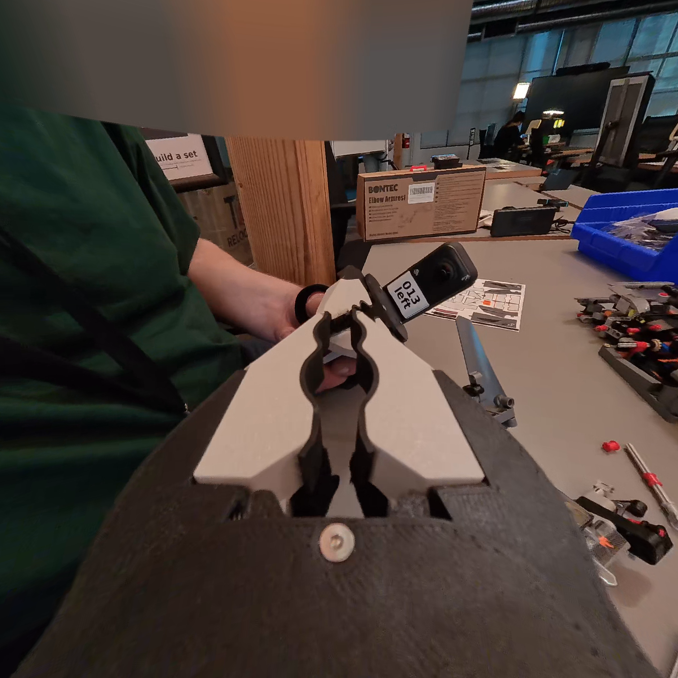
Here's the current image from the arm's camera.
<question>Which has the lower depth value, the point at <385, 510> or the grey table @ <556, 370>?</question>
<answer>Closer: the point at <385, 510></answer>
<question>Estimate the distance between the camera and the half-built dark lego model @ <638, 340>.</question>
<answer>Approximately 30.8 cm.</answer>
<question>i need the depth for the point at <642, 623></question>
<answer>It's roughly 14.9 cm from the lens.</answer>
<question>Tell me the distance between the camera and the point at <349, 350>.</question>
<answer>The depth is 17.0 cm.</answer>
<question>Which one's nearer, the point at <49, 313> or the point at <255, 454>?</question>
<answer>The point at <255, 454> is closer to the camera.</answer>
